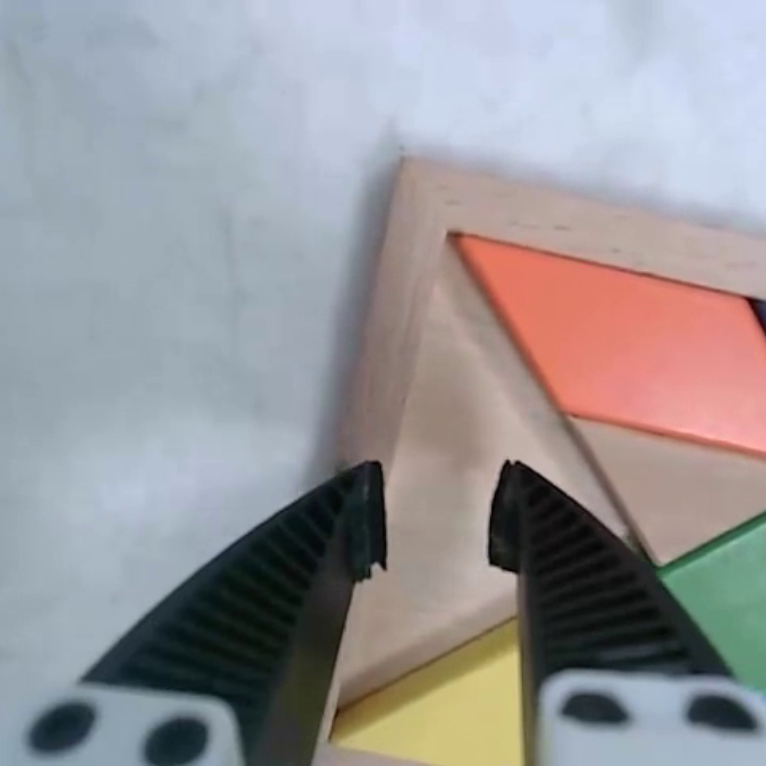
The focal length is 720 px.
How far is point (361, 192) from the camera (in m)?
0.121
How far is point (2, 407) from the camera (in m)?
0.132
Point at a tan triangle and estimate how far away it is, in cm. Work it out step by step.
Pixel: (685, 493)
Edge pixels: (677, 555), (701, 446)
Span in the image = √((701 - 677)² + (555 - 446)²) = 112 px
Physical span ≈ 2.0 cm
Depth = focal length · physical span / span in the image = 720 · 2.0 / 112 = 12.9 cm
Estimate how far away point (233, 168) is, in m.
0.120
